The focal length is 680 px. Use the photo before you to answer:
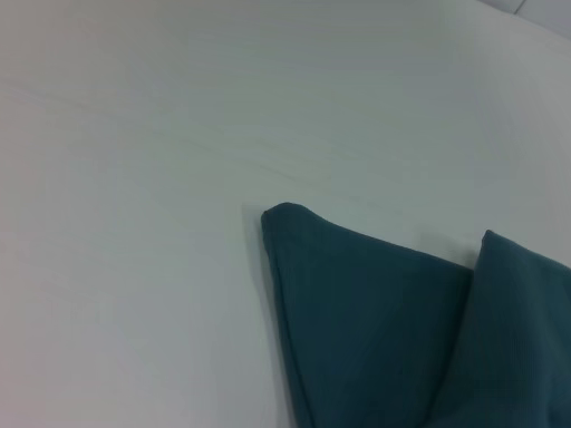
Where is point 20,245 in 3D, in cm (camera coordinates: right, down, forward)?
(-9.9, 1.2, 25.0)

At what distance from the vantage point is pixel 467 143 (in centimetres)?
53.4

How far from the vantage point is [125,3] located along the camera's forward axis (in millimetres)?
445

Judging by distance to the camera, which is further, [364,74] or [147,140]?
[364,74]

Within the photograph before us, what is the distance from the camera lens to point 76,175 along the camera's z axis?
11.58 inches

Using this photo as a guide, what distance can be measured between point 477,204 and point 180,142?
0.214m

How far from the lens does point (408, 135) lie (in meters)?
0.494

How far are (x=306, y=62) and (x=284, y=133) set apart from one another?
119mm

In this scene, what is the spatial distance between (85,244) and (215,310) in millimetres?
58

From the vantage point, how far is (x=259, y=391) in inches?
9.89

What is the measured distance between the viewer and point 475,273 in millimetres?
367

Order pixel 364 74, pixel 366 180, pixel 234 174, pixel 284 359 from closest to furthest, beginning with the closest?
pixel 284 359 < pixel 234 174 < pixel 366 180 < pixel 364 74

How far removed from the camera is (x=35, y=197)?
0.894 ft

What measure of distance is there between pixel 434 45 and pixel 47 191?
50.7cm

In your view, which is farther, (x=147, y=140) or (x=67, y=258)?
(x=147, y=140)

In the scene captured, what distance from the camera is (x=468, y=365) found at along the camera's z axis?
1.015 feet

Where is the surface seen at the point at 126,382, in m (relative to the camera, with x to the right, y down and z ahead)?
(-0.053, 0.057, 0.227)

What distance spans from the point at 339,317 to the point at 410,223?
0.114 metres

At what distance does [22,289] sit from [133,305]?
40 millimetres

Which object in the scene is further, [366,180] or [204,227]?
[366,180]

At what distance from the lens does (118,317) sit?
24.6cm

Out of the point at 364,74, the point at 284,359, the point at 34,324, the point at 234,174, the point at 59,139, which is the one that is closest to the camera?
the point at 34,324

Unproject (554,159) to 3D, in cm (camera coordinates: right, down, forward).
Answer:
(22.8, -4.6, 59.5)
